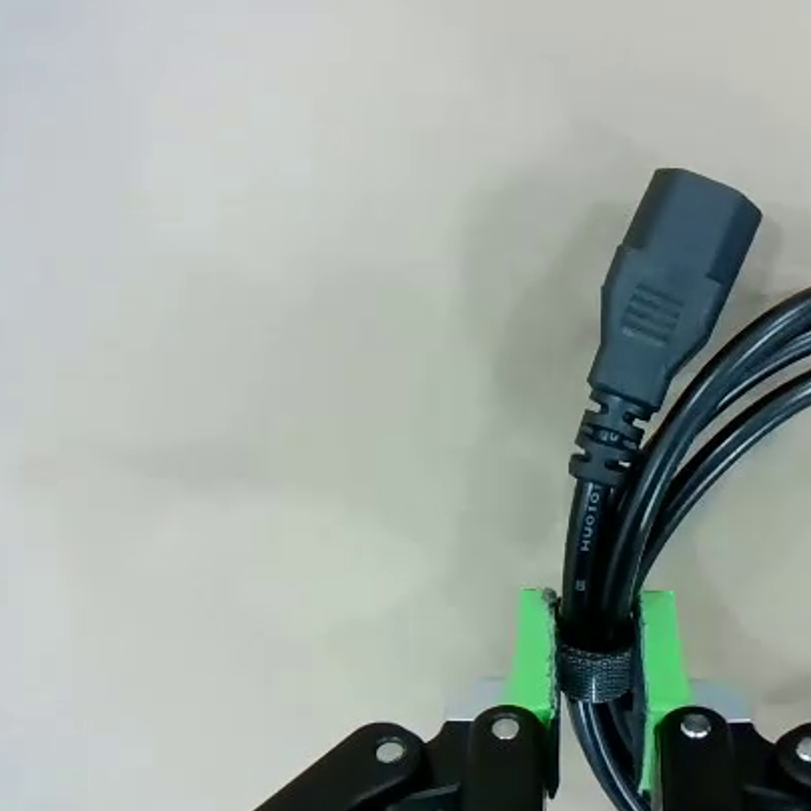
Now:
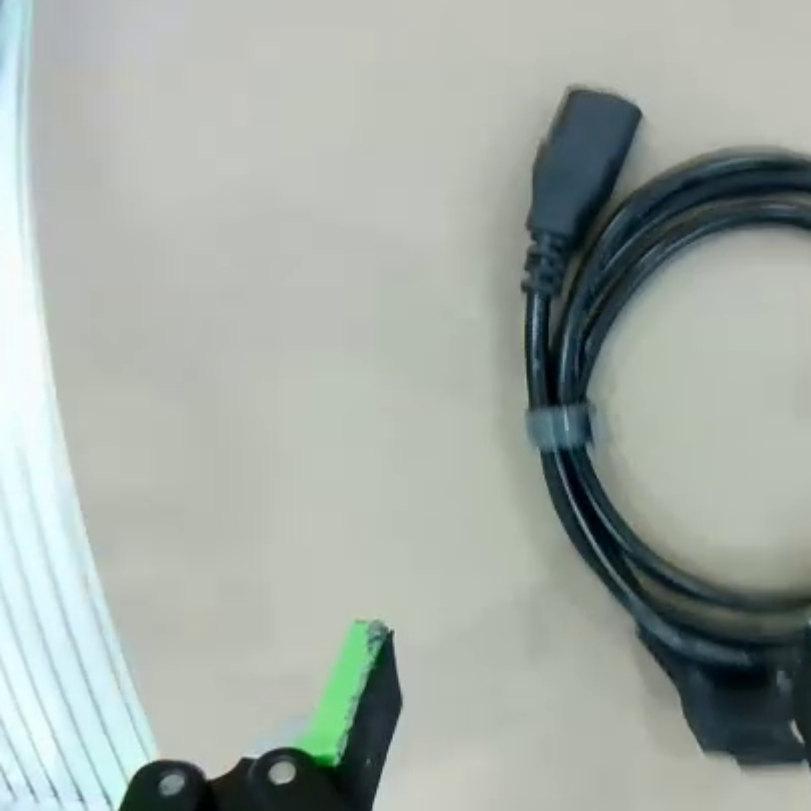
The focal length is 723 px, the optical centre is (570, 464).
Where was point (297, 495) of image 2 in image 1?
out of view
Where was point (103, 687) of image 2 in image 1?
out of view
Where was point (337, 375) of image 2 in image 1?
out of view
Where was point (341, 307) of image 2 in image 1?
out of view
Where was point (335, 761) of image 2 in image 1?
on the gripper
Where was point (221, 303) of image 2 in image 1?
out of view
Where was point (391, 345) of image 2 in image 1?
out of view
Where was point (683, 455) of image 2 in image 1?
out of view
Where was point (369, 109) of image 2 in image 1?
out of view
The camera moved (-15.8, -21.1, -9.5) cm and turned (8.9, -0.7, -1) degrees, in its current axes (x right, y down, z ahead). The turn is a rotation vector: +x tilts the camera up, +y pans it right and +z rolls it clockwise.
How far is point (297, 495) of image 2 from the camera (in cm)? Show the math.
Match in image 1: out of view, so can't triangulate
Depth by eye: about 22.4 cm
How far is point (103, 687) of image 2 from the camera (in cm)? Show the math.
Match in image 1: out of view, so can't triangulate
Depth by eye: about 40.0 cm
